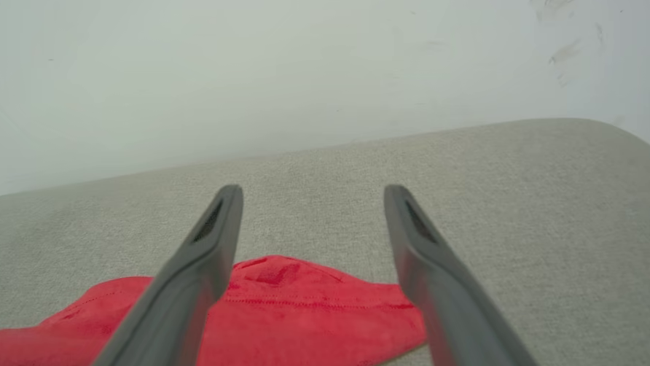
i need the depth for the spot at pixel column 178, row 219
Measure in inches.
The depth is 14.9in.

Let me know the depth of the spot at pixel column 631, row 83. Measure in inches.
Close to 23.7in.

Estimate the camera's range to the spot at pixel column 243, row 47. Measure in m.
Estimated at 0.580m.

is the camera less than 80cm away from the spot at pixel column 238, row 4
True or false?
true

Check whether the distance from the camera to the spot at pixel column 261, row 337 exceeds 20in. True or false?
false

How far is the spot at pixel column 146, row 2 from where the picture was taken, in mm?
Around 541mm.

